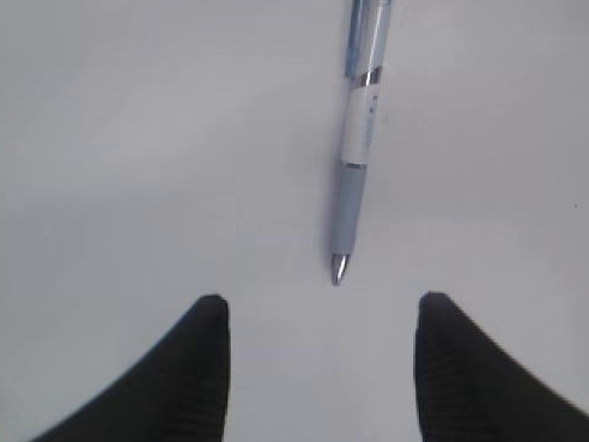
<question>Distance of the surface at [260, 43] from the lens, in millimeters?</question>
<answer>235 mm</answer>
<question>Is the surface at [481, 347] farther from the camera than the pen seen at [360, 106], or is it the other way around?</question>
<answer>the pen seen at [360, 106]</answer>
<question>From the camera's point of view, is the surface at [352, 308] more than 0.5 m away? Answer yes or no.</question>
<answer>no</answer>
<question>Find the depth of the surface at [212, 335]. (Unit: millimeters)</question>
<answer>102 mm</answer>
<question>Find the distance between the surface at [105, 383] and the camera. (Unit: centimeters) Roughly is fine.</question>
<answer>28 cm</answer>
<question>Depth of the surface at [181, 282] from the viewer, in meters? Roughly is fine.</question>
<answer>0.26 m</answer>
